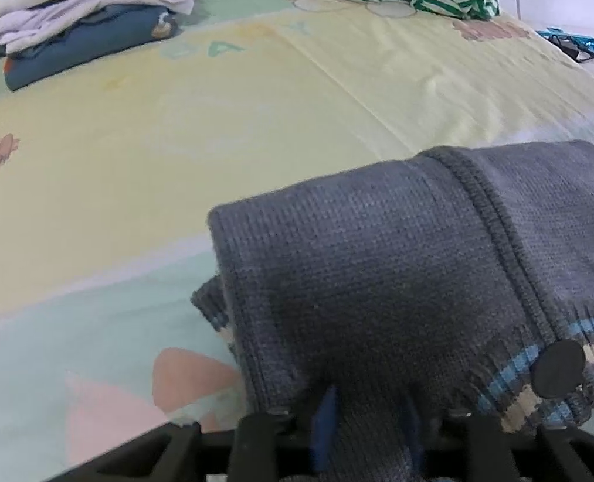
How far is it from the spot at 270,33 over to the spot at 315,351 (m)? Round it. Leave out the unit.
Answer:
0.41
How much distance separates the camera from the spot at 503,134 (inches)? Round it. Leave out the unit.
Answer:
13
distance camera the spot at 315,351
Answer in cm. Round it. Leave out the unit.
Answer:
15
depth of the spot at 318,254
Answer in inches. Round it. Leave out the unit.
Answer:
6
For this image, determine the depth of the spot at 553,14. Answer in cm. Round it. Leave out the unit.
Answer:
91
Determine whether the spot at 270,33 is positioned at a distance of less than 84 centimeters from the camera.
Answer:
yes
